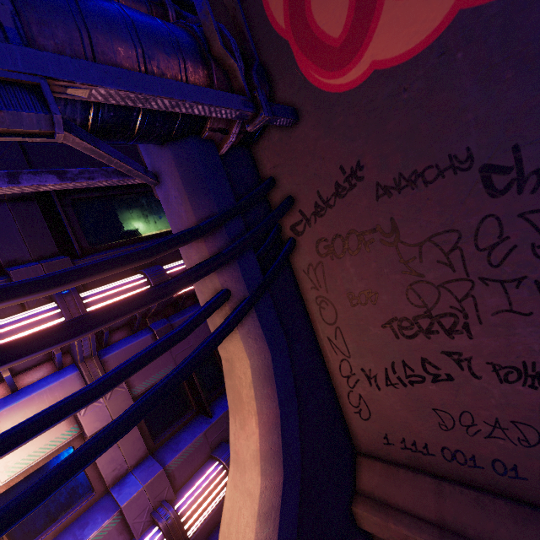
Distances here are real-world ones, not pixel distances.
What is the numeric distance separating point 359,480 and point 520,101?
6441mm

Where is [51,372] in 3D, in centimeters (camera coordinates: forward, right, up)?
(509, -413, -193)

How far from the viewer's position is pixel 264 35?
4059 millimetres

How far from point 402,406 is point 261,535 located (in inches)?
111

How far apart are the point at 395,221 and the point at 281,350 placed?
2.50m

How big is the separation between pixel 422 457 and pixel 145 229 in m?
7.71

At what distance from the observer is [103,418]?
506 centimetres

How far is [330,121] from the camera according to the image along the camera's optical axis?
152 inches

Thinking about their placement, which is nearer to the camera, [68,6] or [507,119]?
[68,6]

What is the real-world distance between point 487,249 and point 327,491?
4662 mm

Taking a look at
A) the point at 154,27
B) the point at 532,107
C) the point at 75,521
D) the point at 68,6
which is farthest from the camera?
the point at 75,521

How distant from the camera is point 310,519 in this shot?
431 centimetres

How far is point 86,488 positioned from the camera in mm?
5363

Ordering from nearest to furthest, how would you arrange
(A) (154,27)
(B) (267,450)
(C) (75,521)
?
(A) (154,27) < (B) (267,450) < (C) (75,521)

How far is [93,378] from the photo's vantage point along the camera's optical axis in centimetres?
520

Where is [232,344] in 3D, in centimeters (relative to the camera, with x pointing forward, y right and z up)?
(412, -57, -114)

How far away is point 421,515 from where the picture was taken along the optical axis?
14.8 ft

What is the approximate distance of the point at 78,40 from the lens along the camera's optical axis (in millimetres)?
2309

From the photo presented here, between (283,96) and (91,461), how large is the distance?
500cm

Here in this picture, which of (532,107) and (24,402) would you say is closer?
(532,107)

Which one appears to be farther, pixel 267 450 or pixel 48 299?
pixel 48 299

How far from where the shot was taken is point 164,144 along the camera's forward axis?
12.1 ft

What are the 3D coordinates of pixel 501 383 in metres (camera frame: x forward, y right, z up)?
(3.53, 3.03, -1.49)
